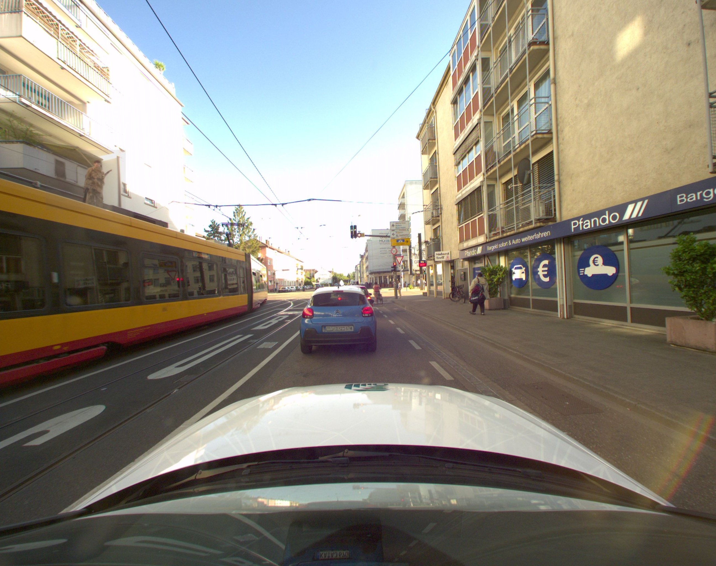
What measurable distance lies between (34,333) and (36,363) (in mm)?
469

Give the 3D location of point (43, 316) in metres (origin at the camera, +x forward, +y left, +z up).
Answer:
(4.42, 5.26, -0.57)

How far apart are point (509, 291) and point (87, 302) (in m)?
13.0

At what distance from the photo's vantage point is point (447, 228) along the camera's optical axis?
59.1 ft

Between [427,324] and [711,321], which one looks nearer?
[711,321]

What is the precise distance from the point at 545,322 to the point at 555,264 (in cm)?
216

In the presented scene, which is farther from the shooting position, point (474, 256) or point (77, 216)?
point (474, 256)

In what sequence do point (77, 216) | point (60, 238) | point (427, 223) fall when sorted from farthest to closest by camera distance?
point (427, 223) > point (77, 216) > point (60, 238)

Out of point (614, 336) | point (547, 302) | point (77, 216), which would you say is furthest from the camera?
point (547, 302)

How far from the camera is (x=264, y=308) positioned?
1822 cm

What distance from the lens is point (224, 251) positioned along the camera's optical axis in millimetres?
11096

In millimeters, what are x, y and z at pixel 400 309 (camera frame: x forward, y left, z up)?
(15145, -2100, -1574)

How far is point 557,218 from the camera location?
8.25 metres

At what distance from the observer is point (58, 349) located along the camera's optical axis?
4620 millimetres

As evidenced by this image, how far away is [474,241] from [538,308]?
4.35 m

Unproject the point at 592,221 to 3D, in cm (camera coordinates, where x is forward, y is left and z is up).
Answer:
(670, -573, 148)

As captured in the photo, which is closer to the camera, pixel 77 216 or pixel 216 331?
pixel 77 216

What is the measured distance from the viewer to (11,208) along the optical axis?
4.08m

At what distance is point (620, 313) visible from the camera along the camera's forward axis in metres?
6.67

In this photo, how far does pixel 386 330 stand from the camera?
8753 millimetres

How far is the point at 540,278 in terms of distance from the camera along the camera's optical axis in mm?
9445

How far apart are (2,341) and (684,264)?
10.9 meters

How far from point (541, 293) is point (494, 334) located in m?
4.00
